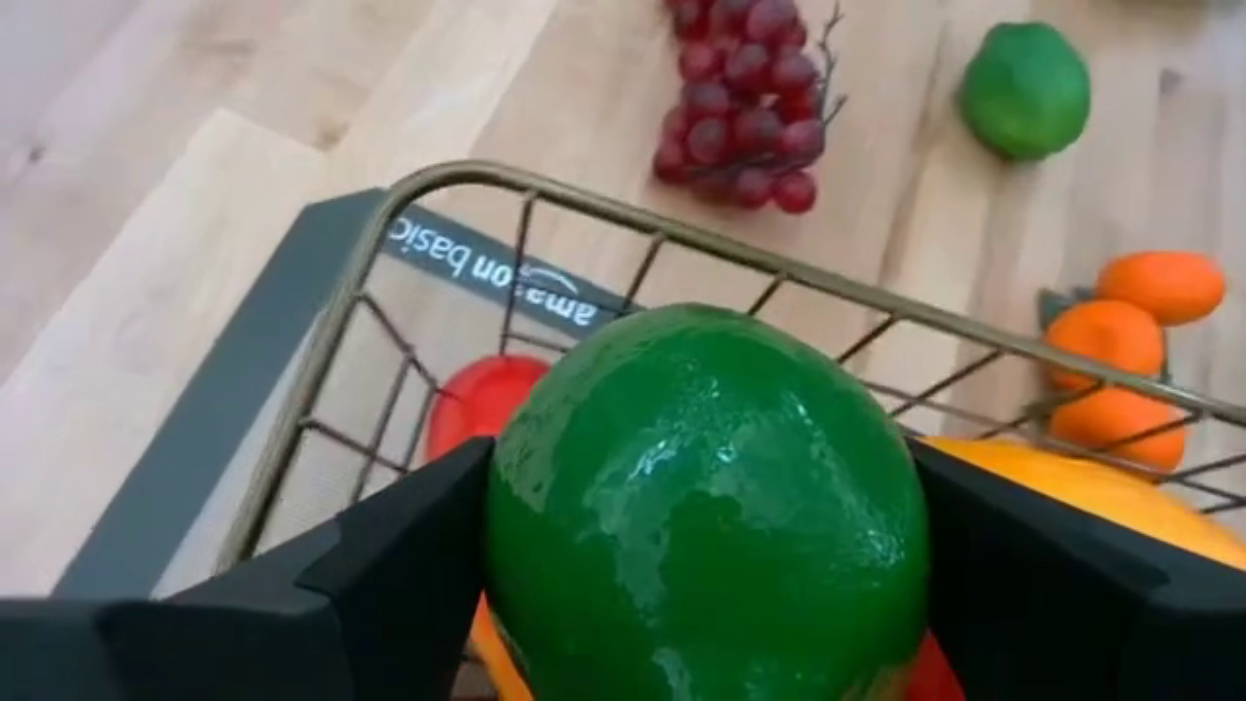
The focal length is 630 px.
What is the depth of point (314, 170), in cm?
24.5
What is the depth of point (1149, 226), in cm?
33.8
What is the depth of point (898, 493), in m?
0.079
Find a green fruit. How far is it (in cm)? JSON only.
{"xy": [707, 563], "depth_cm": 6.9}
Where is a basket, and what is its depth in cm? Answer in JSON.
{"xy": [335, 476], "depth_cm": 21.7}
